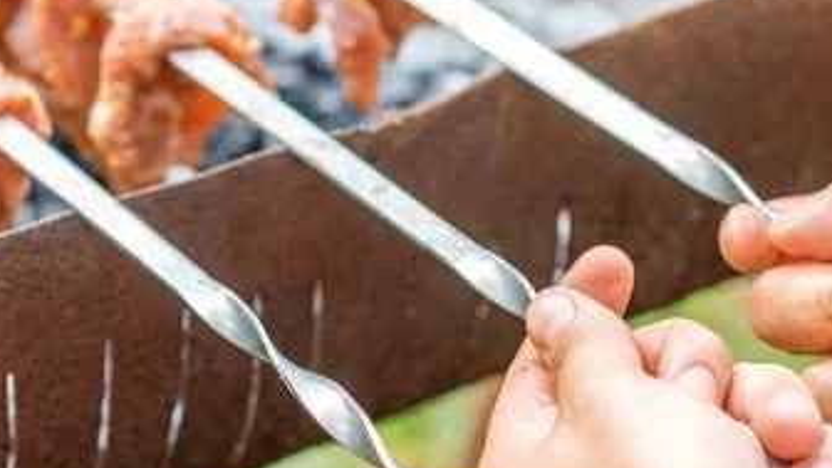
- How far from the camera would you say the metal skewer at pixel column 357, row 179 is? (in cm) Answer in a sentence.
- Seen from the camera, the metal skewer at pixel column 357, row 179 lies at a depth of 88.3 centimeters.
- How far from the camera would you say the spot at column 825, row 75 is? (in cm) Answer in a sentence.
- Seen from the camera, the spot at column 825, row 75 lies at a depth of 109.2 centimeters.
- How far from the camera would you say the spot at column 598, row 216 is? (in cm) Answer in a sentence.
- Seen from the camera, the spot at column 598, row 216 lies at a depth of 104.7 centimeters.
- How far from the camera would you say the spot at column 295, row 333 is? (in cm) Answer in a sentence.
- Seen from the camera, the spot at column 295, row 333 lies at a depth of 97.1 centimeters.
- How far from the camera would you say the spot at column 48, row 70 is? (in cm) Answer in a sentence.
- Seen from the camera, the spot at column 48, row 70 lies at a depth of 105.9 centimeters.
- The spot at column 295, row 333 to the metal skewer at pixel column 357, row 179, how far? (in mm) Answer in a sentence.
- The vector from the spot at column 295, row 333 to the metal skewer at pixel column 357, row 179 has a length of 107 millimeters.
